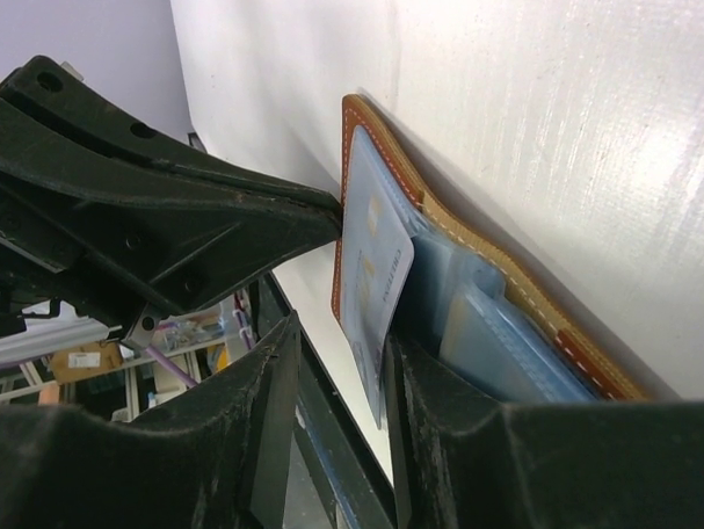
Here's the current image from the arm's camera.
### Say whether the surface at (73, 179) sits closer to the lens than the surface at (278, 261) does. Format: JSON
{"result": true}

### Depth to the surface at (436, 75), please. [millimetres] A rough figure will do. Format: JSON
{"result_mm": 107}

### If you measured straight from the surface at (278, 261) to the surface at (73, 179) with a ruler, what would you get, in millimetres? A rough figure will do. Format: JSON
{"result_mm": 76}

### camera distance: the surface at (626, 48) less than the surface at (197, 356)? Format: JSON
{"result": true}

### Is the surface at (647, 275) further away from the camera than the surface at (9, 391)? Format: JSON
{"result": false}

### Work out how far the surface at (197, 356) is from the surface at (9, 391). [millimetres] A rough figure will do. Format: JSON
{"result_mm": 923}

